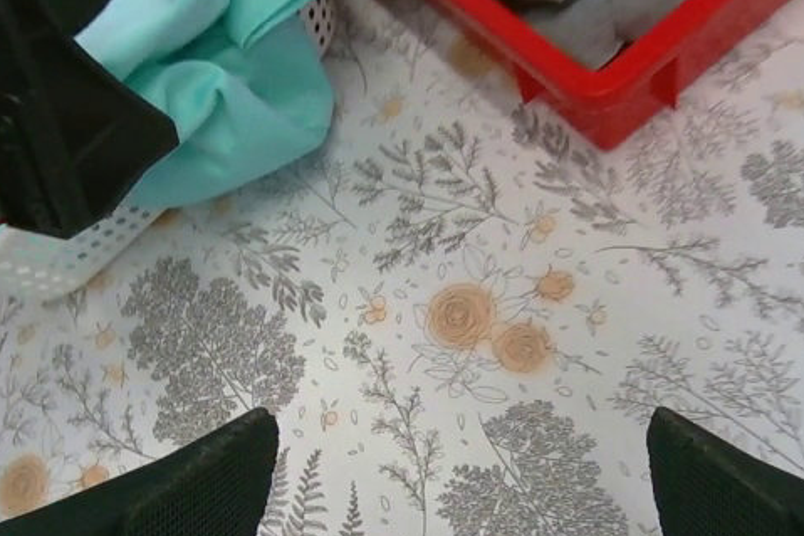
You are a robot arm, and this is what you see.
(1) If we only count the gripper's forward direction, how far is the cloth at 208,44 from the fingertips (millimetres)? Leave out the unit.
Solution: 263
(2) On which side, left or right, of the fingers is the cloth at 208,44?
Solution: left
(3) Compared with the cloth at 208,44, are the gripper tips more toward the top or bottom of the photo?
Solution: bottom
